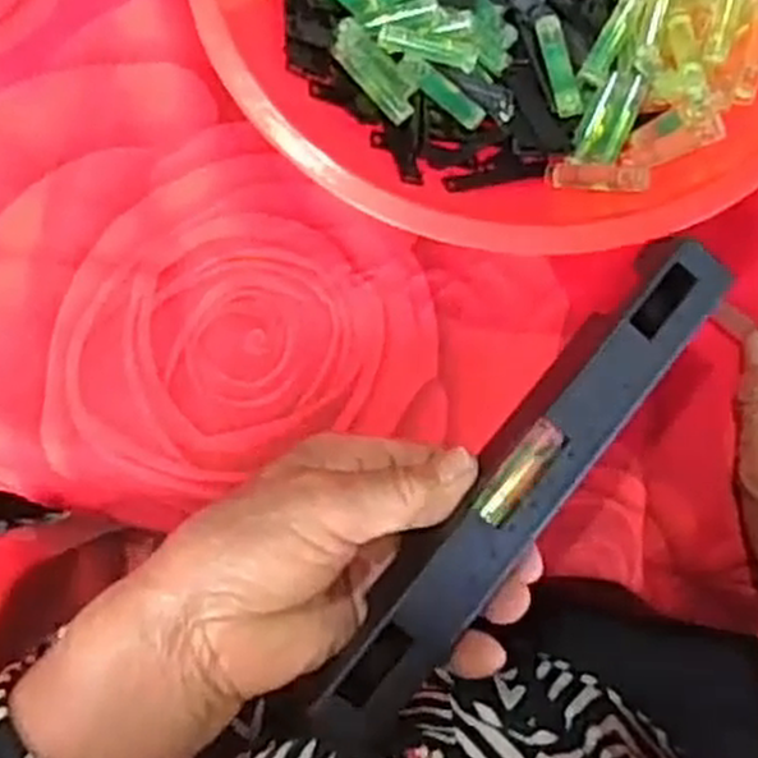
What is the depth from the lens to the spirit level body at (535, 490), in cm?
32.5
